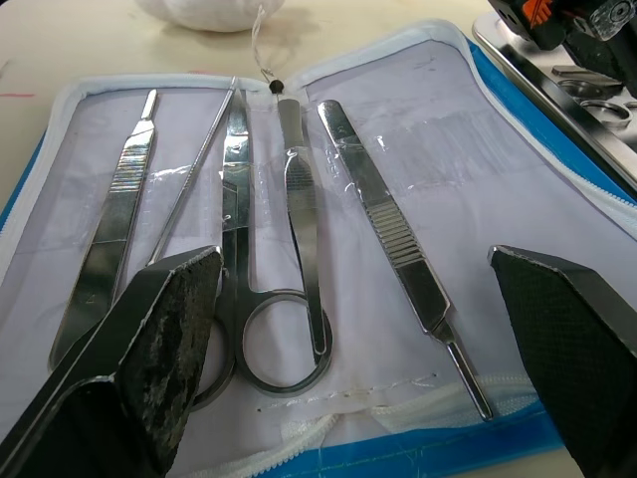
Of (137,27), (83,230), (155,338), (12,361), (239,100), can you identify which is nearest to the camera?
(155,338)

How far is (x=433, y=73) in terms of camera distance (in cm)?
16.2

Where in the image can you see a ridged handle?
(392, 250)

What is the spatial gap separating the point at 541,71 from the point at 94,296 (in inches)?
7.29

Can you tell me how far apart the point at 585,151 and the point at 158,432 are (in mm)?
146

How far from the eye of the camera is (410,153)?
0.440 ft

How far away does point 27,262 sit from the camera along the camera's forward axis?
10.5 centimetres

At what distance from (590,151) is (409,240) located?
7.2cm

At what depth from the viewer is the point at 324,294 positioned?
101 mm

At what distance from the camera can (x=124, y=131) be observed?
145 mm

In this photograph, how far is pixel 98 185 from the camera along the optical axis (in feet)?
0.416

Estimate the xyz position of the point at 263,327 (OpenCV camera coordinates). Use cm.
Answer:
(-1.4, 2.3, 9.8)

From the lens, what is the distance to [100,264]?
0.343 ft

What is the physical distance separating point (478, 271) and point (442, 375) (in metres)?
0.031

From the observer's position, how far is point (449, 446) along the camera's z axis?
78 millimetres

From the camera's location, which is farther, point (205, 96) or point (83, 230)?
point (205, 96)

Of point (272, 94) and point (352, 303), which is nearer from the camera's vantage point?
point (352, 303)

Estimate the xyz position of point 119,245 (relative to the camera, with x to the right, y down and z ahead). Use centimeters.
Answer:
(-5.6, 0.3, 10.9)
